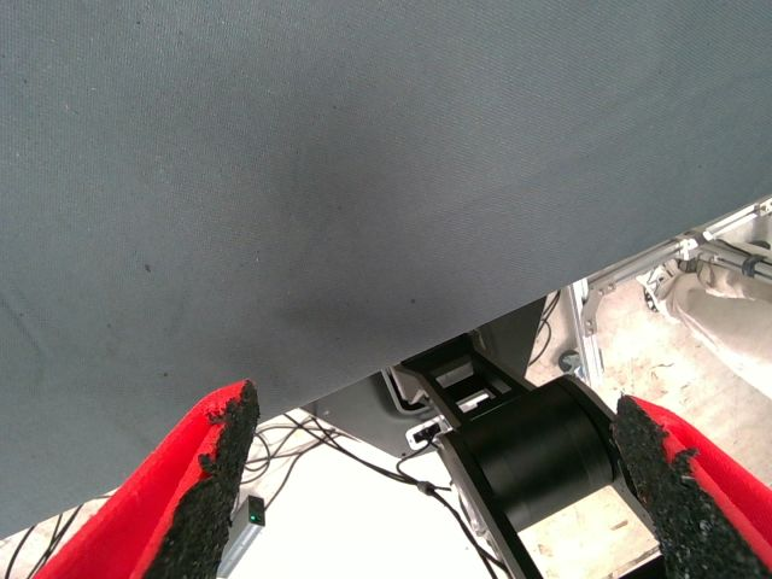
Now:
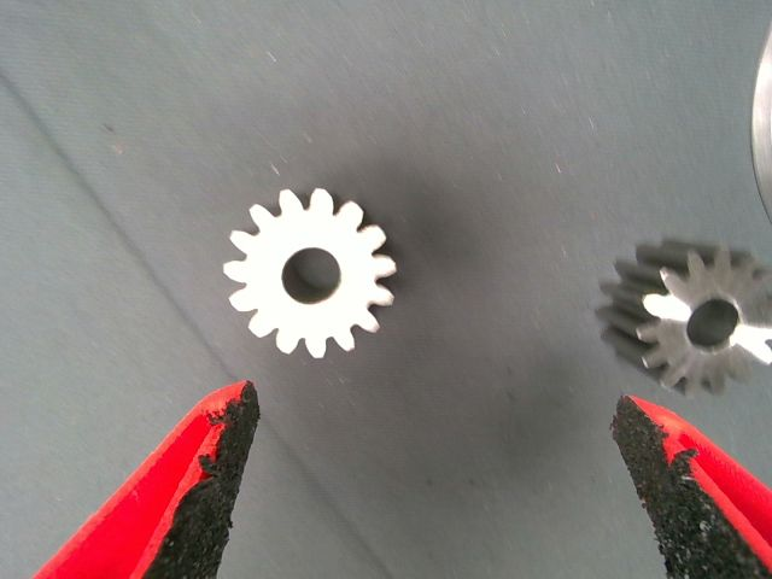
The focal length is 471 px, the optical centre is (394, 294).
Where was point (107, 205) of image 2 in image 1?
out of view
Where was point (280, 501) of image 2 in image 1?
out of view
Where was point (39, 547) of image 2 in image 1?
out of view
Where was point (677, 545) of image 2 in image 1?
on the gripper
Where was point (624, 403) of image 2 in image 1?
on the gripper
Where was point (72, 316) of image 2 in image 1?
out of view
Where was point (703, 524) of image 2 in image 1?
on the gripper
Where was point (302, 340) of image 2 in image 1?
out of view
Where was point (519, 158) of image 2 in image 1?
out of view
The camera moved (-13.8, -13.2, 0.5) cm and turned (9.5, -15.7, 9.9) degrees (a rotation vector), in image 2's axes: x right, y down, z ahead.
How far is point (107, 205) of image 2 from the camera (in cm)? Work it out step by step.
In image 1: out of view, so can't triangulate
Estimated depth ≈ 13.2 cm
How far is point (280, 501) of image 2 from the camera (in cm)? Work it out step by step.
In image 1: out of view, so can't triangulate
Estimated depth ≈ 15.4 cm
